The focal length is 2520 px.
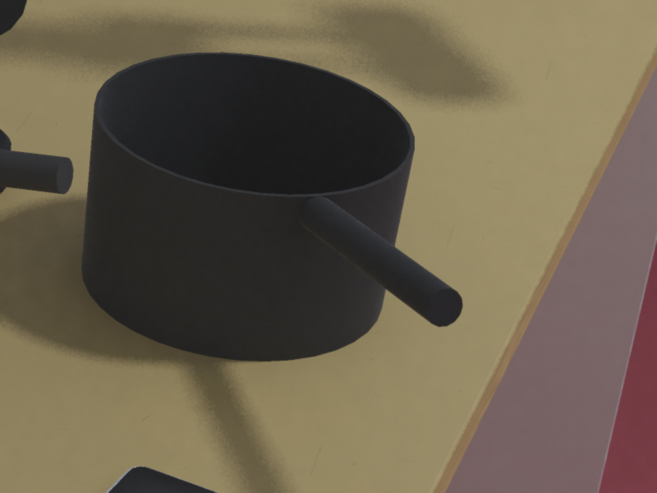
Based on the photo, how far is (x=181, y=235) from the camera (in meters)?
1.494

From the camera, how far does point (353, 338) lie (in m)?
1.565

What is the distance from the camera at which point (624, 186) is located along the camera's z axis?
2.447 m

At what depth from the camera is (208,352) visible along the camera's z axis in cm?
152.6

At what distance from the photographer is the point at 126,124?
5.309 feet

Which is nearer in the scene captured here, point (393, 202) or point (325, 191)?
point (393, 202)

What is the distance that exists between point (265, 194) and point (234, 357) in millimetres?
114

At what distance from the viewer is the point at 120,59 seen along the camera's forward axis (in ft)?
6.196

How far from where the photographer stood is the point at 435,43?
6.565ft

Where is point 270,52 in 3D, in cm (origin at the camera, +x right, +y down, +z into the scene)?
(-4.5, -14.9, 194.0)

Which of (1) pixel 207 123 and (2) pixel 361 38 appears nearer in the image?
(1) pixel 207 123

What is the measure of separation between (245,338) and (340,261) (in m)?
0.073

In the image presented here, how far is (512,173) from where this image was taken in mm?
1811

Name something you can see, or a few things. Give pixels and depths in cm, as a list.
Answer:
- pot (245, 243): 148.8 cm

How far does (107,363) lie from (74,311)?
6.1 cm

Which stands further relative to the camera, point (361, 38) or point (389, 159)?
point (361, 38)

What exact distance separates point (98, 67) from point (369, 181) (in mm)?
319

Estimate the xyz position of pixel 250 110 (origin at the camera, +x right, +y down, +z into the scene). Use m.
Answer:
(-0.052, -0.090, 1.662)
